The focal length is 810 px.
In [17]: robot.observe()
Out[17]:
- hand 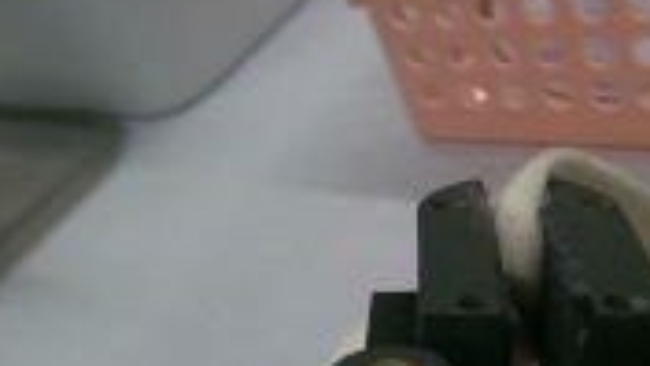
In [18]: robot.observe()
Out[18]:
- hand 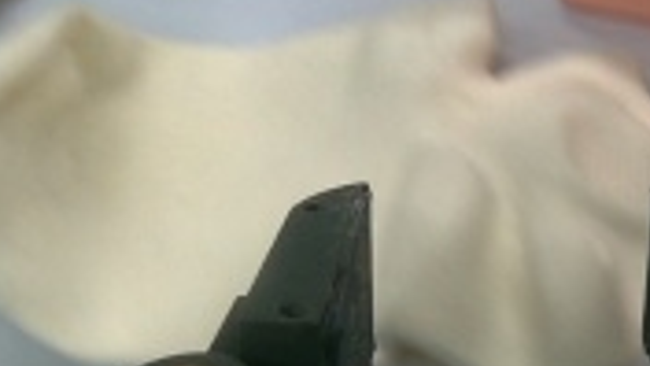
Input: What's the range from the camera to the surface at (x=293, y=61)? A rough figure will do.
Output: roughly 0.16 metres
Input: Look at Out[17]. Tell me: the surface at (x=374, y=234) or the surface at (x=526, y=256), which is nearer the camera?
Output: the surface at (x=526, y=256)
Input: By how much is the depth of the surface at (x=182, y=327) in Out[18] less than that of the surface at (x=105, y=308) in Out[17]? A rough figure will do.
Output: 0.16 metres
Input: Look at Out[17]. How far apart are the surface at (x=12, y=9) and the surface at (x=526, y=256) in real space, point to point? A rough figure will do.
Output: roughly 0.32 metres
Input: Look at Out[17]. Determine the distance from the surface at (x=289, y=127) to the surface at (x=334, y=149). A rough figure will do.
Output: roughly 0.03 metres
